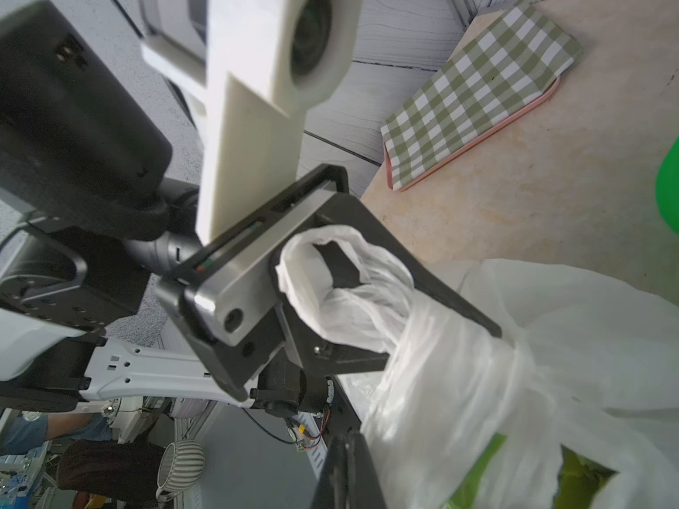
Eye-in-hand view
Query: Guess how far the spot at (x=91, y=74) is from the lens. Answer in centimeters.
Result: 11.2 centimeters
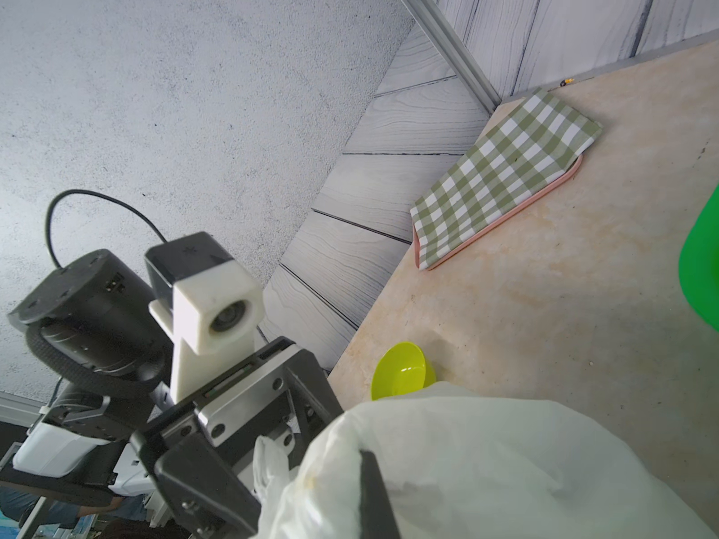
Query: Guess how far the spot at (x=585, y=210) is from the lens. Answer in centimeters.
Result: 38.9 centimeters
